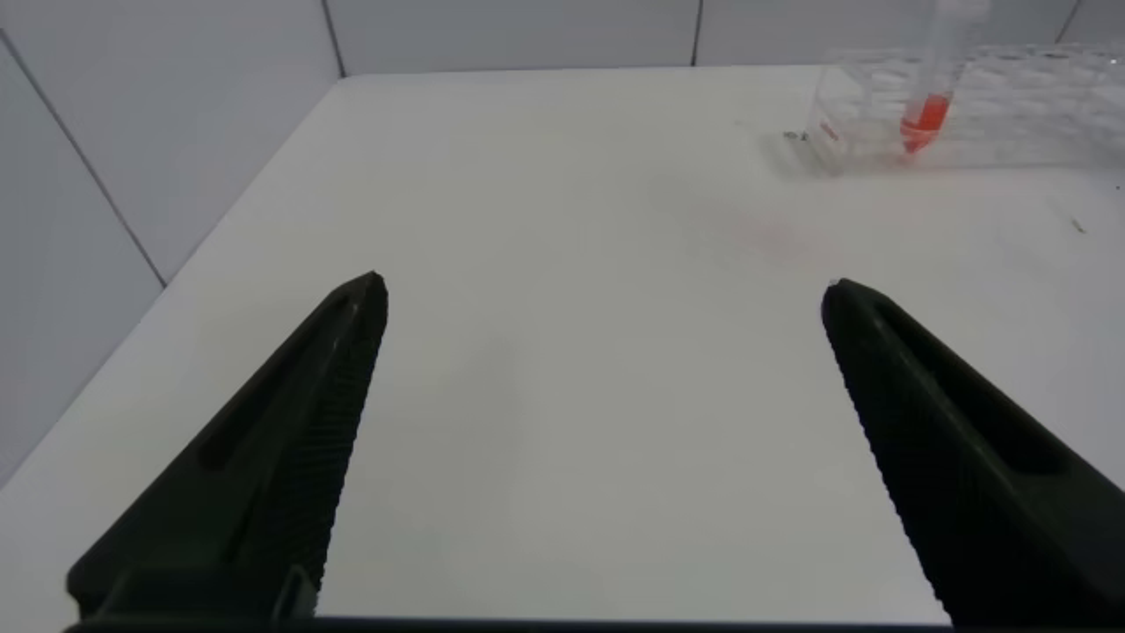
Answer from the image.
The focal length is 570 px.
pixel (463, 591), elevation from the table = 0.0 cm
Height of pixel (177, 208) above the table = 3.0 cm
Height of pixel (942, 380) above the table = 16.4 cm
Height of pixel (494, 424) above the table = 0.0 cm
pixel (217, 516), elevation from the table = 17.4 cm
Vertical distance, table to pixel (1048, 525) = 17.0 cm
